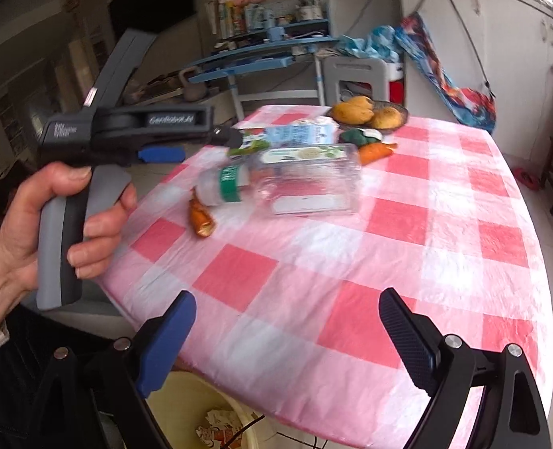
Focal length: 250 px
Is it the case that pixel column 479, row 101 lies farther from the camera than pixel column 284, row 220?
Yep

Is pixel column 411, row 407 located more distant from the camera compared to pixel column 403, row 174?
Nope

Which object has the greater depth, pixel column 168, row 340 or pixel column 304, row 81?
pixel column 304, row 81

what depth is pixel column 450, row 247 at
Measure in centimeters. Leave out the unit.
16.9

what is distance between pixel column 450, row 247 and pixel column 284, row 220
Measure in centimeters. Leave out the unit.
15.6

